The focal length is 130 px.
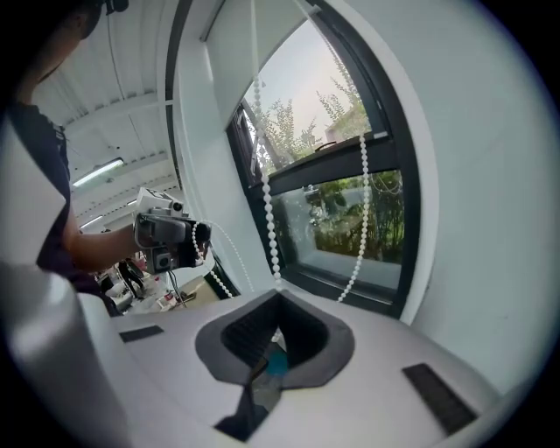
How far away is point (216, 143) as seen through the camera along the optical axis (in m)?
0.643

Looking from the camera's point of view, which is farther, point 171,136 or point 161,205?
point 171,136

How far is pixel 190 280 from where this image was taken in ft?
3.298

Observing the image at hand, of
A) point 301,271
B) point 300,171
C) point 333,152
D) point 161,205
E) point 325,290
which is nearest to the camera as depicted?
point 161,205

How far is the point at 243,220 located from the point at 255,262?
285 mm

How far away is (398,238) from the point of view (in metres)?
0.455

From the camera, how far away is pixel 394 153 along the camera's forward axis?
227mm

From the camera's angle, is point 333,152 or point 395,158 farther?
point 333,152

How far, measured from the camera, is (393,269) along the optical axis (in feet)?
1.619

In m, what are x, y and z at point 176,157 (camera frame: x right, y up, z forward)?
(-2.618, 1.703, 2.542)

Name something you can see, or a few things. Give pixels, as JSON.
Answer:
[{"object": "chain", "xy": [269, 223]}]

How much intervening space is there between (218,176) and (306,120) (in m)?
0.544

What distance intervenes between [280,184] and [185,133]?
0.621 m

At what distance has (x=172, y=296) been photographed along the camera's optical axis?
76.5 cm

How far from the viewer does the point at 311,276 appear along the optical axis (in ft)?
2.660

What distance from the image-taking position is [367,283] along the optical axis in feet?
1.918

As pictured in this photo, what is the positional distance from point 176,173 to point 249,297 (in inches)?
193.53

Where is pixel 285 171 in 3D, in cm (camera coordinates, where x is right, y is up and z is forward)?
(1.6, 21.7, 51.2)
